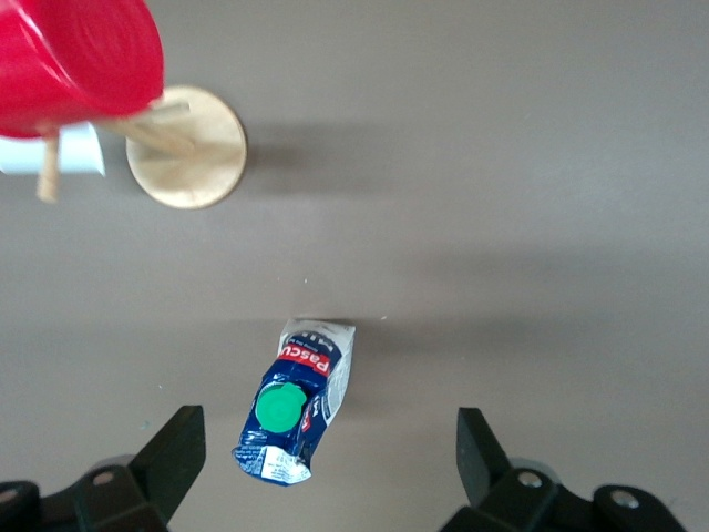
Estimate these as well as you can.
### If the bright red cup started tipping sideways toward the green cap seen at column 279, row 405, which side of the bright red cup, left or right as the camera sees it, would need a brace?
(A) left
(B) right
(B)

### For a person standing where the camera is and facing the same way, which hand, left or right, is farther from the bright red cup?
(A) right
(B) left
(A)

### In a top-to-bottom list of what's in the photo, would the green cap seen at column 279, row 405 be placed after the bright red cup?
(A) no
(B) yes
(B)

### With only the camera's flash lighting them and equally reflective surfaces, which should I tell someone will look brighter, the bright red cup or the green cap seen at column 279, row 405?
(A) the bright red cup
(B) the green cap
(A)

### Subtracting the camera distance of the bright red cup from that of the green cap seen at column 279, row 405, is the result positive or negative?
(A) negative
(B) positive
(B)

